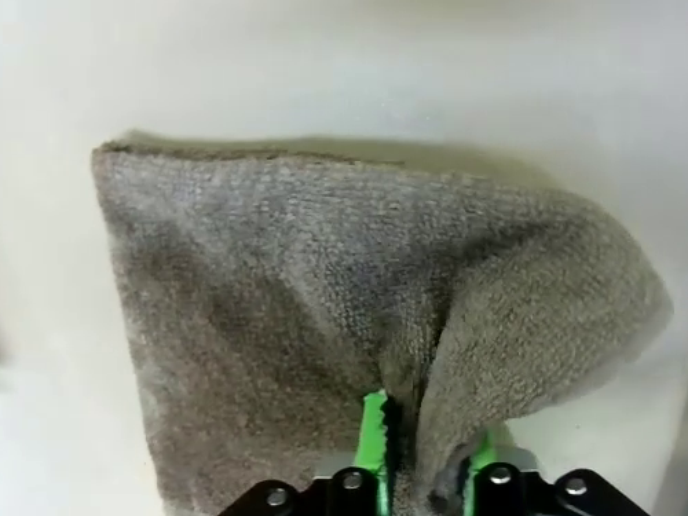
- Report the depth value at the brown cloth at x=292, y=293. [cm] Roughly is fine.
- About 13 centimetres
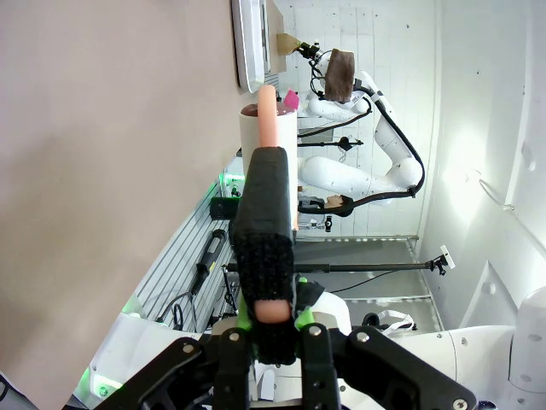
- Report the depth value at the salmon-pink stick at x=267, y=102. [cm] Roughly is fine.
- About 18 centimetres
